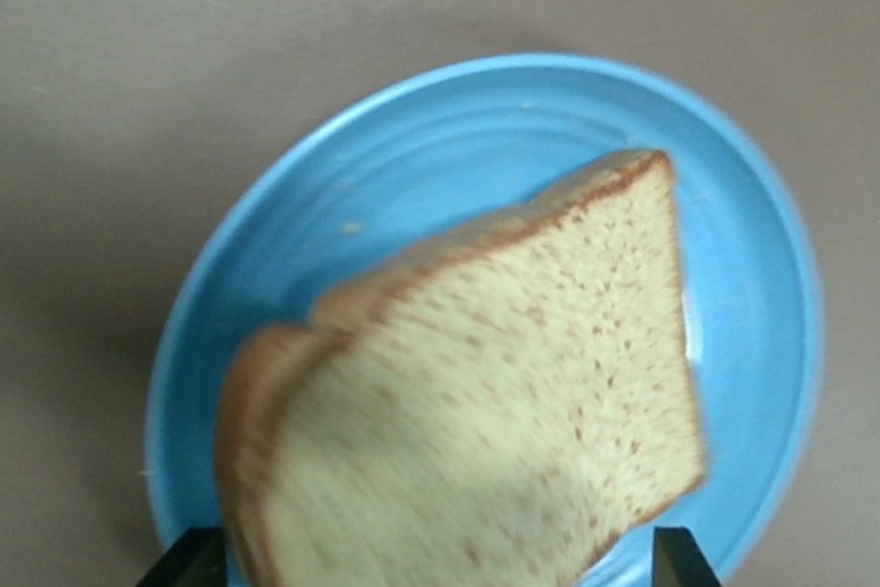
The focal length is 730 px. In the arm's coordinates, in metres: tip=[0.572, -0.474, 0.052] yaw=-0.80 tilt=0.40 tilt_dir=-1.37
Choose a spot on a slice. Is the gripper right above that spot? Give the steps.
Slice: pixel (436, 447)
Where the gripper would land: (427, 512)
Gap right in the image ≈ 0.005 m
Gap up in the image ≈ 0.015 m
Image right, in the arm's axes = (cos(yaw), sin(yaw)) = (cos(-0.80), sin(-0.80)) = (0.697, -0.717)
Image up, in the arm's axes = (-sin(yaw), cos(yaw)) = (0.717, 0.697)
Move = gap right · image right + gap up · image up = 0.005 · (0.697, -0.717) + 0.015 · (0.717, 0.697) = (0.014, 0.007) m
Target = tip + move = (0.572, -0.474) + (0.014, 0.007) = (0.586, -0.467) m
Distance to move = √(0.014² + 0.007²) = 0.016 m
Lined up (within 0.02 m)? 0.016 < 0.02, so yes
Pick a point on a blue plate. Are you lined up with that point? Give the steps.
Blue plate: pixel (456, 143)
Where the gripper would land: (427, 512)
Gap right in the image ≈ 0.023 m
Gap up in the image ≈ 0.082 m
Image right, in the arm's axes = (cos(yaw), sin(yaw)) = (cos(-0.80), sin(-0.80)) = (0.697, -0.717)
Image up, in the arm's axes = (-sin(yaw), cos(yaw)) = (0.717, 0.697)
Move = gap right · image right + gap up · image up = 0.023 · (0.697, -0.717) + 0.082 · (0.717, 0.697) = (0.075, 0.041) m
Target = tip + move = (0.572, -0.474) + (0.075, 0.041) = (0.647, -0.433) m
Distance to move = √(0.075² + 0.041²) = 0.085 m
Lined up (within 0.02 m)? 0.085 ≥ 0.02, so no
